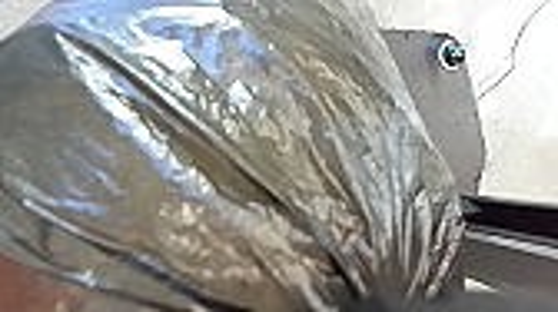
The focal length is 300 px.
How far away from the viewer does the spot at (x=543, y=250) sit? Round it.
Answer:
20 centimeters
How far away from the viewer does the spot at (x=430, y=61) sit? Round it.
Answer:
55 centimeters
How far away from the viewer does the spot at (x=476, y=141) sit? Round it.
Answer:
57 centimeters
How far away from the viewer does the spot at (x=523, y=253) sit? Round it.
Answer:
20 centimeters
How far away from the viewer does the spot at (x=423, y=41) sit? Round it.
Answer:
54 centimeters
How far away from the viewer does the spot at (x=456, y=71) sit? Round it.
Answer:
56 centimeters
